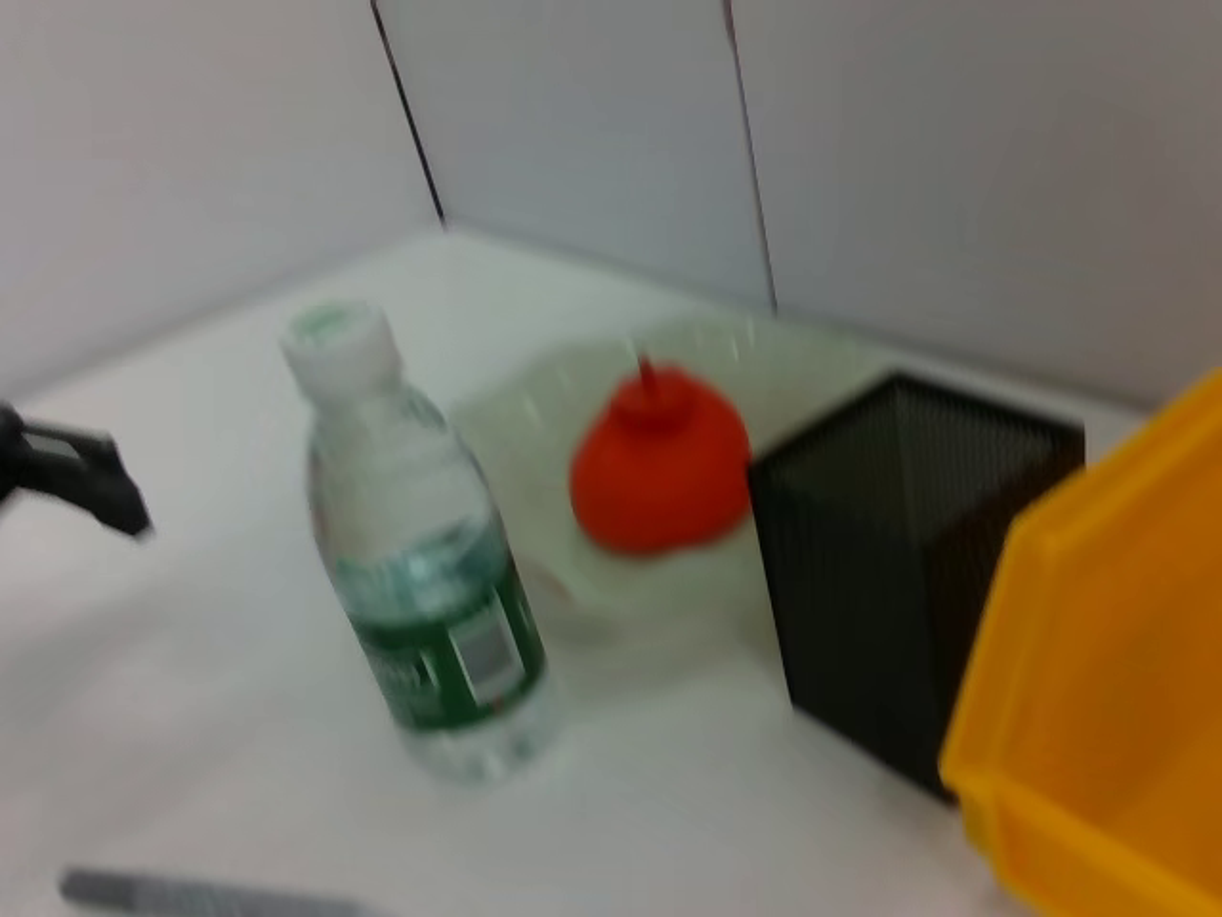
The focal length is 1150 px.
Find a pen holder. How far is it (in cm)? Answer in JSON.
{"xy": [867, 539], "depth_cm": 32.6}
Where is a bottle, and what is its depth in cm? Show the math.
Position in the image: (409, 533)
Edges: (328, 574), (495, 507)
Apparent size = √((495 - 328)² + (574 - 507)²) = 180 px
Real size ≈ 5.8 cm
Depth = focal length × real size / apparent size = 1150 × 5.8 / 180 = 37.1 cm
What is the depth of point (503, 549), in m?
0.40
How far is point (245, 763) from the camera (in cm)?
45.6
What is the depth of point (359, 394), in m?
0.36
